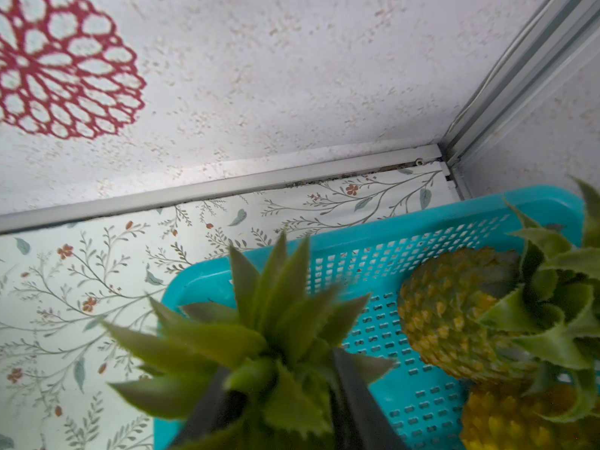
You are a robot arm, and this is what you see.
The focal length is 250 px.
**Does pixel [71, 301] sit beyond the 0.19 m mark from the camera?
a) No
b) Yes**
b) Yes

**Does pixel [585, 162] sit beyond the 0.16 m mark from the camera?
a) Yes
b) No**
a) Yes

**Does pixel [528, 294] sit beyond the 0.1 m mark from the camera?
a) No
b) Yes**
b) Yes

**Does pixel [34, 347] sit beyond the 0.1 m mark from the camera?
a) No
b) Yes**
b) Yes

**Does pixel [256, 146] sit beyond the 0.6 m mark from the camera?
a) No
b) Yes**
a) No

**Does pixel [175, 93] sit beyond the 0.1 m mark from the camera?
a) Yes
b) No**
a) Yes

